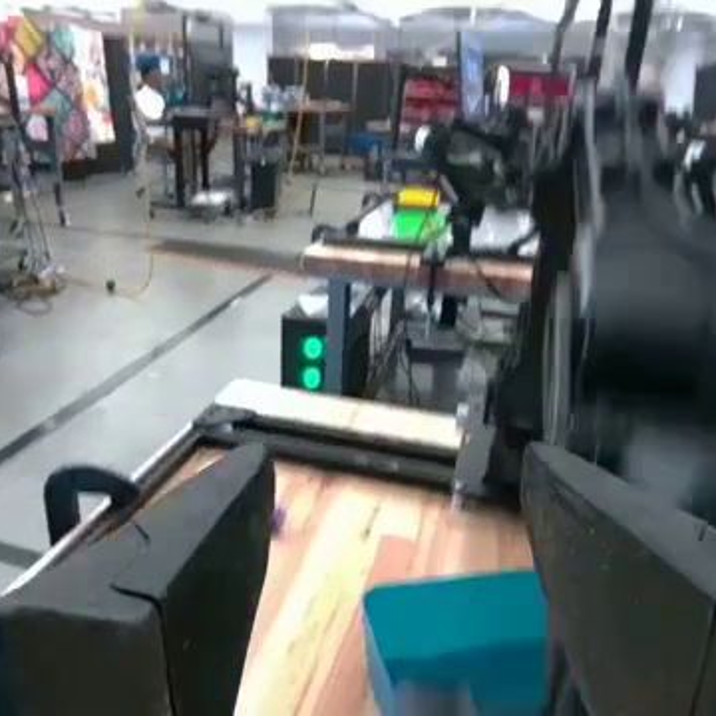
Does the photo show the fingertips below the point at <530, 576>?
No.
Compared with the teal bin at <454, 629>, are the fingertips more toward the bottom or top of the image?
The fingertips are closer to the top edge than the teal bin at <454, 629>.
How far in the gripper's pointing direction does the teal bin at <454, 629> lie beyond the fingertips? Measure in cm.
I'd say 30 cm.
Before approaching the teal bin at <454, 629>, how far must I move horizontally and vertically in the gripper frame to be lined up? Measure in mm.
Shift 73 mm to the right and 310 mm down.
